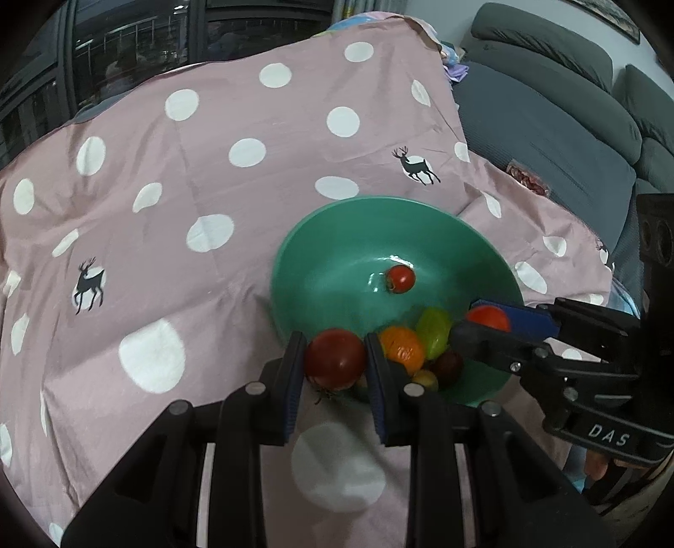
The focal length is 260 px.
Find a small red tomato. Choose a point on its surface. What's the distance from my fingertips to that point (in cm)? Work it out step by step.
Where the fingertips would meet: pixel (337, 343), depth ≈ 13.1 cm
Small red tomato: pixel (401, 278), depth ≈ 25.4 cm
Forward = object depth - fingertip depth = 25.4 - 13.1 = 12.3 cm
Right of the fingertips ≈ 6.3 cm
Down from the fingertips ≈ -3.2 cm
Straight-line distance = √(forward² + right² + down²) = √(12.3² + 6.3² + (-3.2)²) = 14.2 cm
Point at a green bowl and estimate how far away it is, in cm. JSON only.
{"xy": [331, 265], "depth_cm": 25.9}
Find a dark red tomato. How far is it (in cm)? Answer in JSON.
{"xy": [335, 356], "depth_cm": 10.3}
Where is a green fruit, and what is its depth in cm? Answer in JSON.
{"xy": [434, 326], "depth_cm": 21.0}
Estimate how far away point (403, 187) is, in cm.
42.6
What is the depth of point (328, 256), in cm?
25.4
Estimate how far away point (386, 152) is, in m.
0.475
